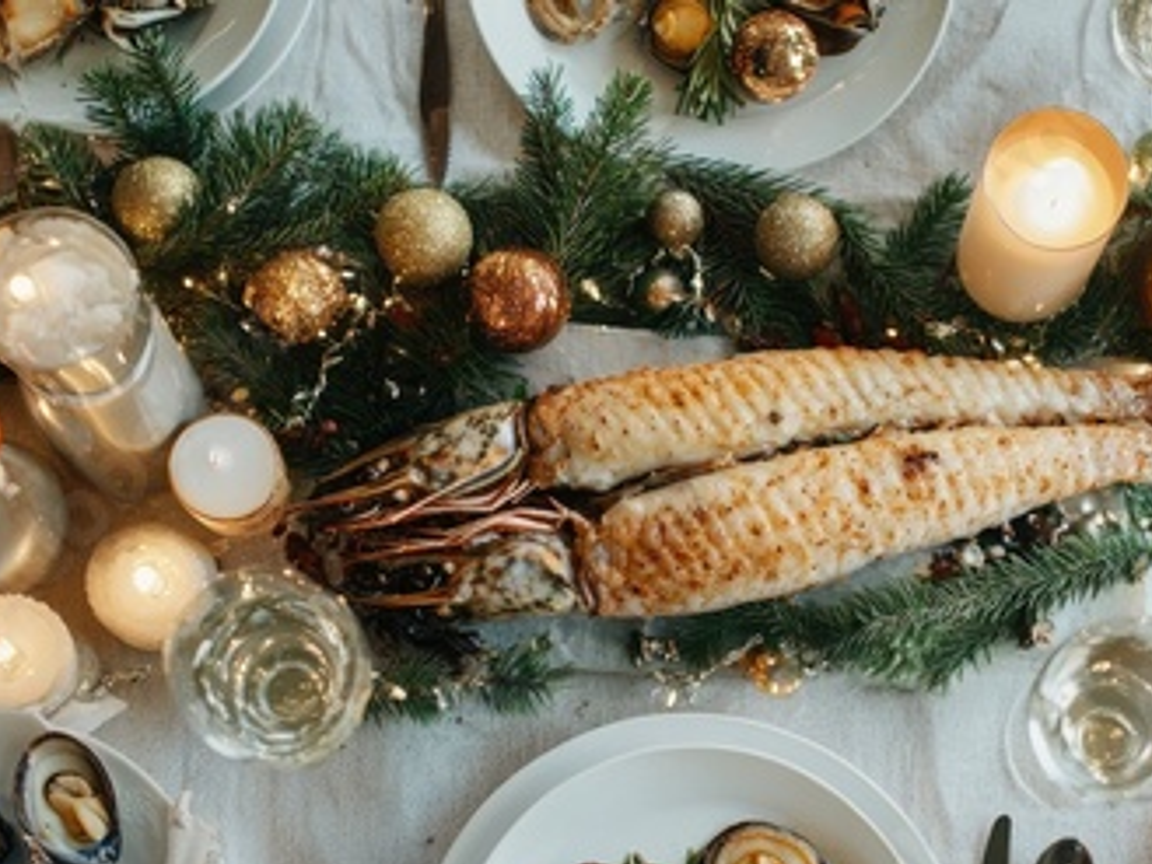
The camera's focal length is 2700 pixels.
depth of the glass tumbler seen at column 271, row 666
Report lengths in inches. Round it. Around 47 in.
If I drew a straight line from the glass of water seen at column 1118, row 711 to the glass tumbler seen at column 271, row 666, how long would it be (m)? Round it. Close to 0.38 m.
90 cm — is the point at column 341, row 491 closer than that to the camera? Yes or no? no
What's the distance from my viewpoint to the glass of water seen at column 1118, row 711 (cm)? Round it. The glass of water seen at column 1118, row 711 sits about 123 cm away.
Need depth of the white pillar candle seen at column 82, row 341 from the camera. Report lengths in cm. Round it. 115 cm.
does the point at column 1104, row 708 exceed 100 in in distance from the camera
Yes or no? no
